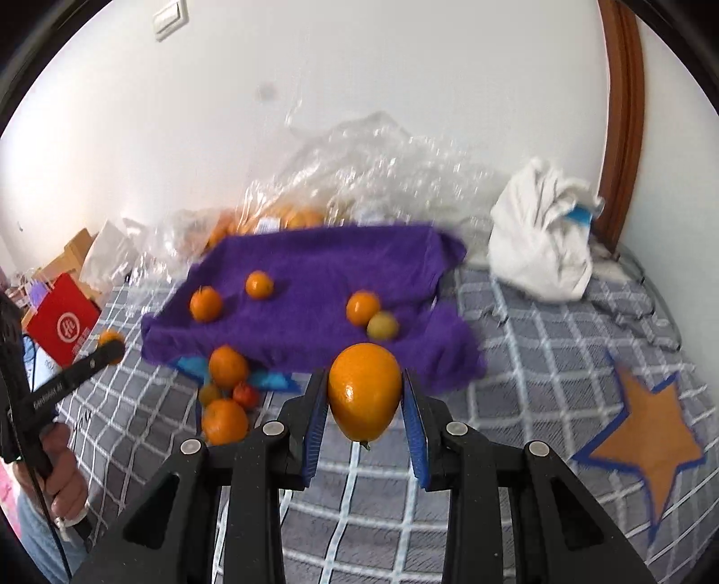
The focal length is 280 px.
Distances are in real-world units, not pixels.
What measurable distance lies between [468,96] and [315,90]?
0.247 meters

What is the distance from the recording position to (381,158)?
395mm

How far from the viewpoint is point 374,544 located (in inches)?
5.02

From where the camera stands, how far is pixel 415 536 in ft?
0.424

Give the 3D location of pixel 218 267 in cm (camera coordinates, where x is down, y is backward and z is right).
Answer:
(-5.9, -37.5, -22.1)

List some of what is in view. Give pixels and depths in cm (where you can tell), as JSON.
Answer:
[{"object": "red box", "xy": [61, 321]}, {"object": "purple towel", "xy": [324, 265], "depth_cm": 35.8}, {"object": "small red fruit", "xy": [246, 395], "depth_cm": 21.3}, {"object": "grey checked bedspread", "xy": [530, 360], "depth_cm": 21.1}]

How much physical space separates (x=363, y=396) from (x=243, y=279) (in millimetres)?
316

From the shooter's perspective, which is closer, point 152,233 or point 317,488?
point 317,488

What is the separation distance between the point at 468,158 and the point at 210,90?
48.0cm

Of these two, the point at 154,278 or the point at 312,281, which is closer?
the point at 312,281

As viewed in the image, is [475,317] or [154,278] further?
[154,278]

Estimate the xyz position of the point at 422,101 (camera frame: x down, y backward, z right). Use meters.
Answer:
(-0.323, -0.345, 0.092)

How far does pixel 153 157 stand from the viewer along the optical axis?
0.433 meters

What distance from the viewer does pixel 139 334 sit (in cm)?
30.4

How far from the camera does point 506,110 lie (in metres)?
0.324

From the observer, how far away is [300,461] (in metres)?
0.068

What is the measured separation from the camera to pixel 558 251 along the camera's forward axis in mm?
236

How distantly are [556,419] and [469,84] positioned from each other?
0.459 metres
